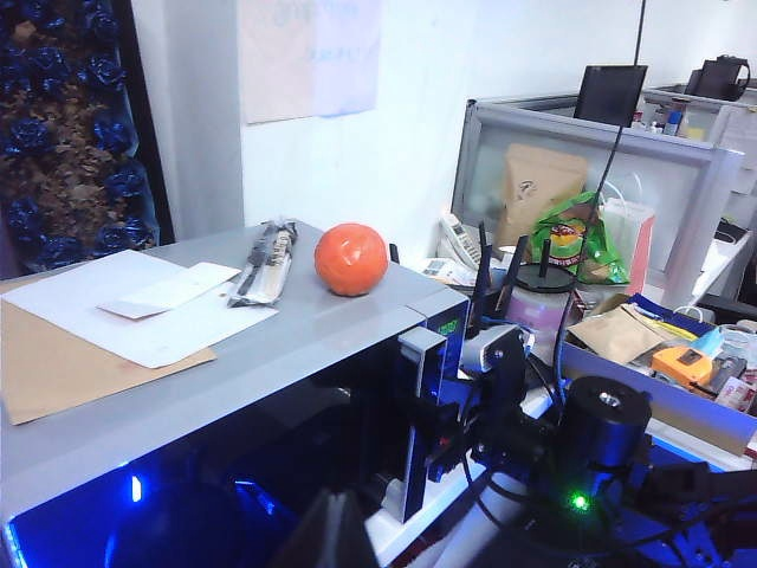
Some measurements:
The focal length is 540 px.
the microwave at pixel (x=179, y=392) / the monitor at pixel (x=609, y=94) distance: 63.6 inches
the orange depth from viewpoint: 20.7 inches
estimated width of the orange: 2.9 inches
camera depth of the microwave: 15.7 inches
